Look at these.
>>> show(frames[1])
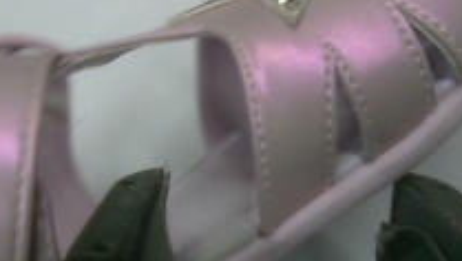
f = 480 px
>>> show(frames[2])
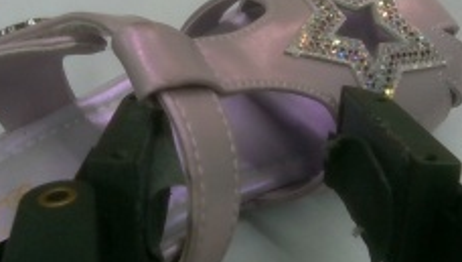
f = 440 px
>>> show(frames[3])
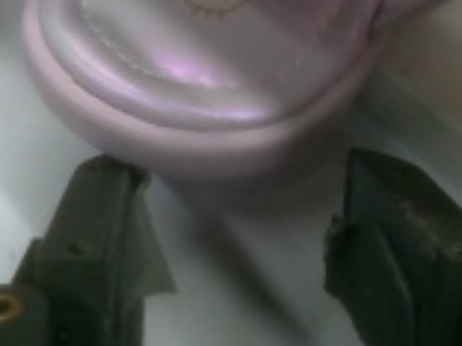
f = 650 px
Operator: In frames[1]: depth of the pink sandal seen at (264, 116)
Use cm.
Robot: around 8.6 cm
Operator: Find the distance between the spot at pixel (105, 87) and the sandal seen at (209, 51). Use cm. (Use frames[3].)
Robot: around 1.6 cm
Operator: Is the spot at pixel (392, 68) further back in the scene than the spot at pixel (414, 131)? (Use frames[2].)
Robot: yes
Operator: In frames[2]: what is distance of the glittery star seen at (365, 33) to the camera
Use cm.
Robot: around 11.3 cm
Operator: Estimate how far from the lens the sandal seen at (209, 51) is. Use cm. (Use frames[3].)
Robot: around 8.9 cm
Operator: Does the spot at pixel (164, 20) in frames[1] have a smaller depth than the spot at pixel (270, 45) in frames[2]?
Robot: no
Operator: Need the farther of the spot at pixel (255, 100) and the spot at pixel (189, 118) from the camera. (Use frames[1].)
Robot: the spot at pixel (189, 118)
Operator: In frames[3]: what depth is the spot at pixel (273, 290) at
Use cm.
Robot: around 11.7 cm
